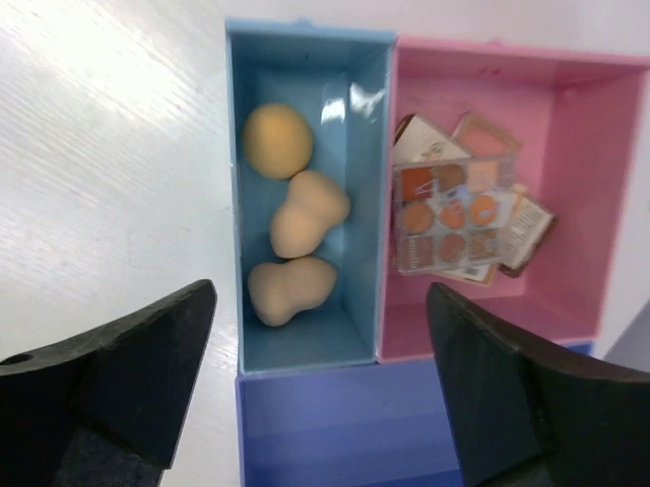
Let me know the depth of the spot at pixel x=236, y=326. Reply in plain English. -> That's 273mm.
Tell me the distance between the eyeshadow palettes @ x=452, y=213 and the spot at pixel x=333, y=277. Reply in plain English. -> 81mm
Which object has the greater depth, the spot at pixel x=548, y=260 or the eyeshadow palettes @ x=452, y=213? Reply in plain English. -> The spot at pixel x=548, y=260.
